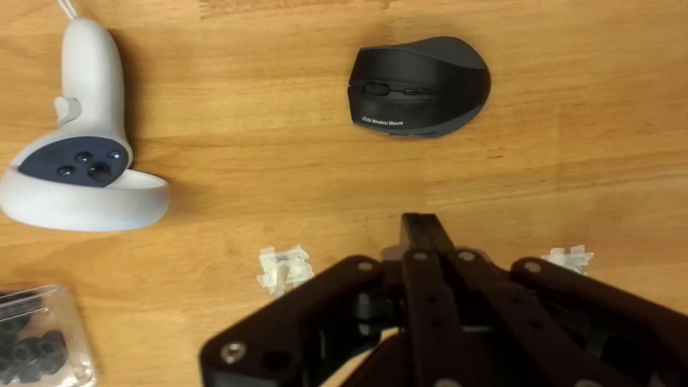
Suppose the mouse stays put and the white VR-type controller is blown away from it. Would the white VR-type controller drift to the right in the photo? No.
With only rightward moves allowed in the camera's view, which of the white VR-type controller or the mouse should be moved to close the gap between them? The white VR-type controller.
